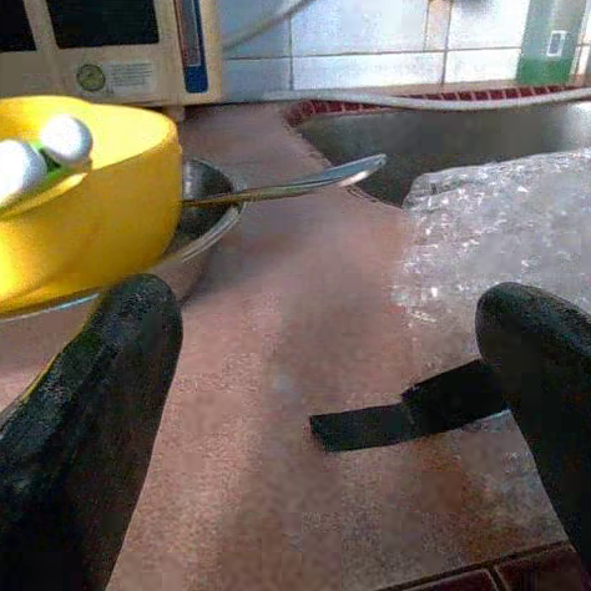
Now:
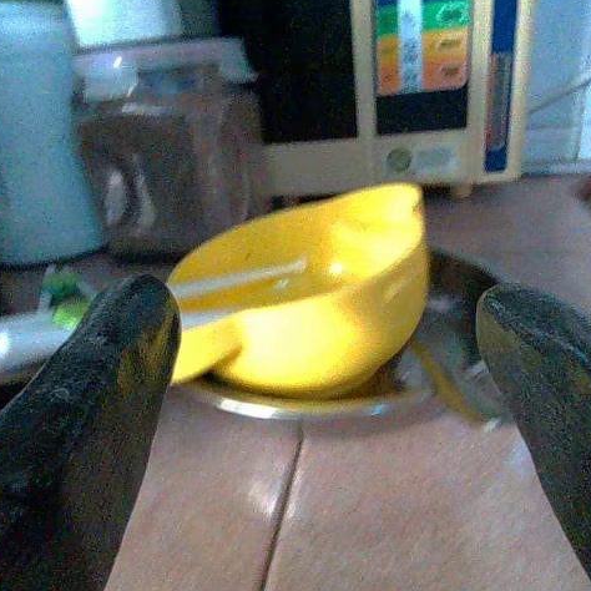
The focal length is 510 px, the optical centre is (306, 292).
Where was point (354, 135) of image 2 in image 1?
[31, 47]
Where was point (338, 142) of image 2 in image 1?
[11, 55]
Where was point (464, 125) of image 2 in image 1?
[156, 40]
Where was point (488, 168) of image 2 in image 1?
[189, 88]
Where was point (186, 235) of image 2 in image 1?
out of view
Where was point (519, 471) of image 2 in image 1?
hidden
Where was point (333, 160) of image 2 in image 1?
[10, 78]
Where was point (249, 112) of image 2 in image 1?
out of view
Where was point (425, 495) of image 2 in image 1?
hidden
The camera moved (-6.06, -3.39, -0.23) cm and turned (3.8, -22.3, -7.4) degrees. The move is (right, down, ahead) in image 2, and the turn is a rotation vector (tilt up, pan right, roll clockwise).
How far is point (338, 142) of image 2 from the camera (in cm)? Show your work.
Match in image 1: (11, 55)
Lens distortion: small
With the camera's turn undone = (11, 55) rotated by (-3.8, 22.3, 7.4) degrees = (265, 101)
Disparity in x = 265 - 338 = -73 px
Pixels from centre = 265 - 306 = -41 px
Depth = (focal length * move right - pixels from centre * move ahead) / disparity = (510 * (-6.06) - (-41) * (-0.23)) / (-73) = (-3090.6 - 9.43) / (-73) = -3100.03 / (-73) = 42.5 cm
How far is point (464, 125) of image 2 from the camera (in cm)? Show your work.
Match in image 1: (156, 40)
Lens distortion: small
With the camera's turn undone = (156, 40) rotated by (-3.8, 22.3, 7.4) degrees = (389, 83)
Disparity in x = 389 - 464 = -75 px
Pixels from centre = 389 - 306 = 83 px
Depth = (focal length * move right - pixels from centre * move ahead) / disparity = (510 * (-6.06) - 83 * (-0.23)) / (-75) = (-3090.6 - (-19.09)) / (-75) = -3071.51 / (-75) = 41.0 cm
